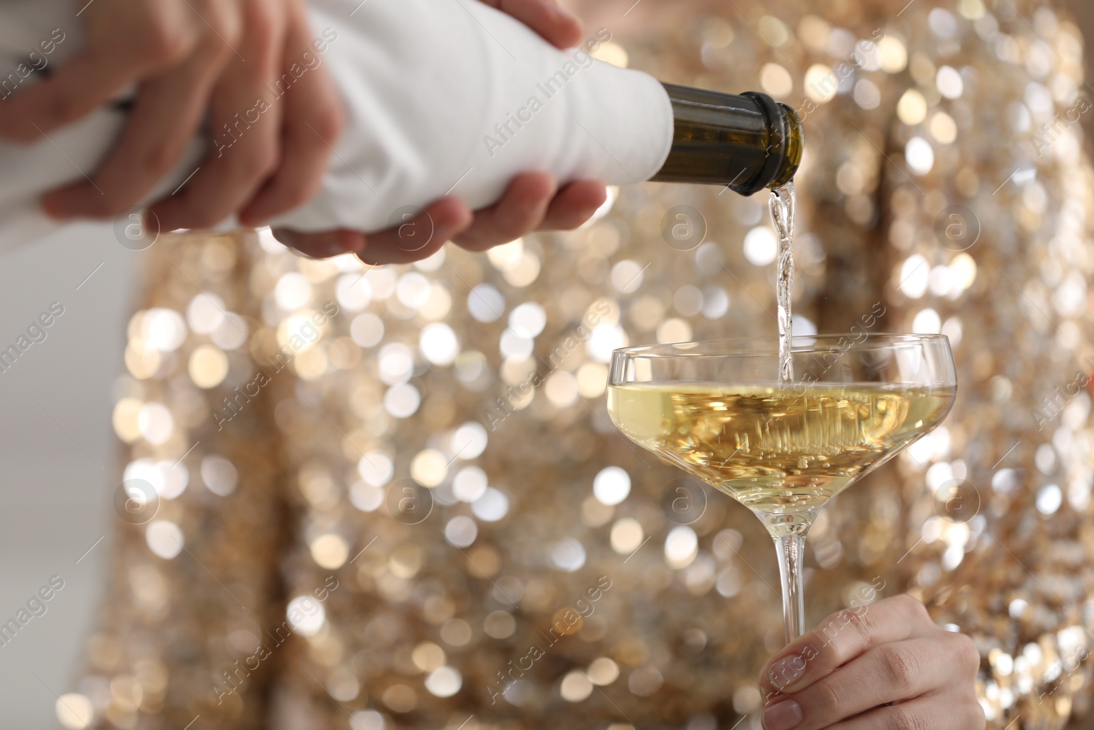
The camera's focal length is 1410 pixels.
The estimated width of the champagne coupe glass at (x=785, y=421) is 3.7in.
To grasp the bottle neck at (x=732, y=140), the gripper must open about 1.1in.
